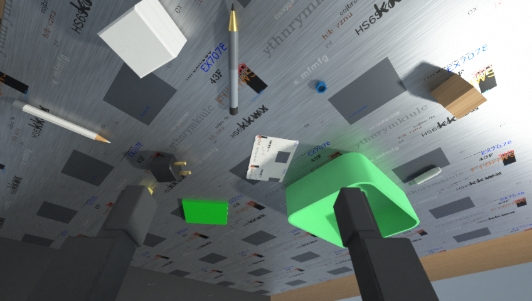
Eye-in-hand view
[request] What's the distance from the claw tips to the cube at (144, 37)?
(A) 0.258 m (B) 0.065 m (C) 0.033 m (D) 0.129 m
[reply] (D)
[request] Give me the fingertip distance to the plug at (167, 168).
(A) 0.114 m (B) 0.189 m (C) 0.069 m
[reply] (B)
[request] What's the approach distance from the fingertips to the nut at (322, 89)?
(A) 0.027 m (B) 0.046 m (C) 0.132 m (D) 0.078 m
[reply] (C)
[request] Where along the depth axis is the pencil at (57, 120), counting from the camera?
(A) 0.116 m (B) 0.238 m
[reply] (B)
